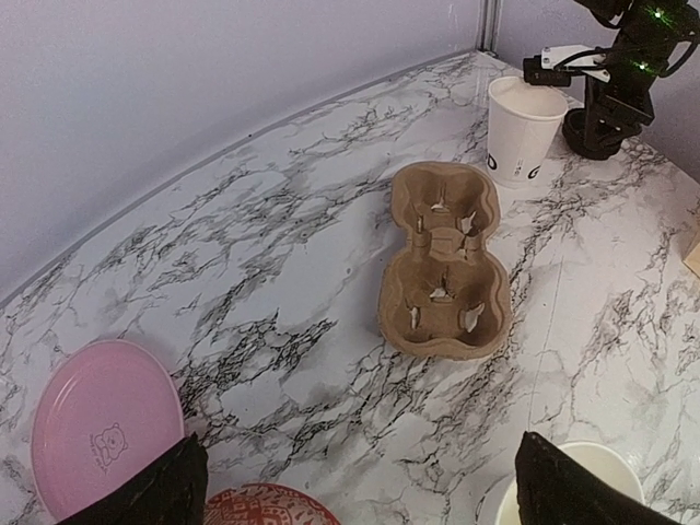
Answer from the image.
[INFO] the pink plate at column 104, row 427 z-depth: 28 cm
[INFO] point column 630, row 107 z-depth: 27 cm
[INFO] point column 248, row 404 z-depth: 29 cm
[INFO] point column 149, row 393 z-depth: 29 cm
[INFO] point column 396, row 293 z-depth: 29 cm
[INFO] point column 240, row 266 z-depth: 38 cm
